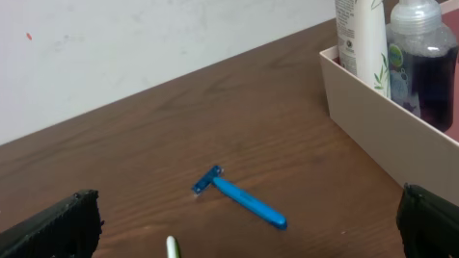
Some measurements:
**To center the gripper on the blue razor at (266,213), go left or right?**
right

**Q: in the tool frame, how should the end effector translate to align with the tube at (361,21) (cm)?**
right by 11.1 cm; up by 0.4 cm

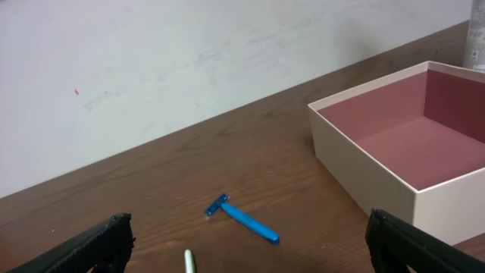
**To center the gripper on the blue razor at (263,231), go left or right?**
right

